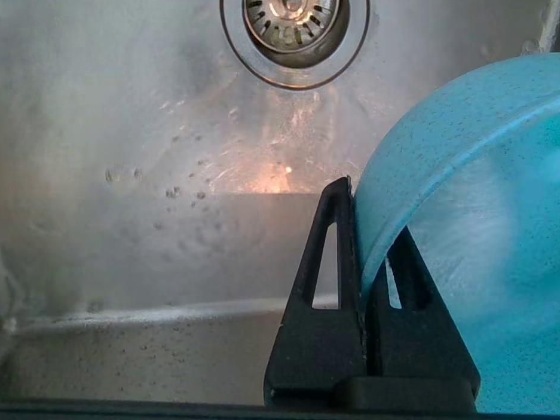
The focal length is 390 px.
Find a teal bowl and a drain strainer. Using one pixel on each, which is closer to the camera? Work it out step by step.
Teal bowl: pixel (531, 171), depth ≈ 14.2 cm
Drain strainer: pixel (288, 14), depth ≈ 31.6 cm
Depths: 14.2 < 31.6
Answer: teal bowl
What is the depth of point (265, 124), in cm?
33.8
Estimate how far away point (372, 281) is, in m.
0.090
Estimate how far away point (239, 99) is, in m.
0.324
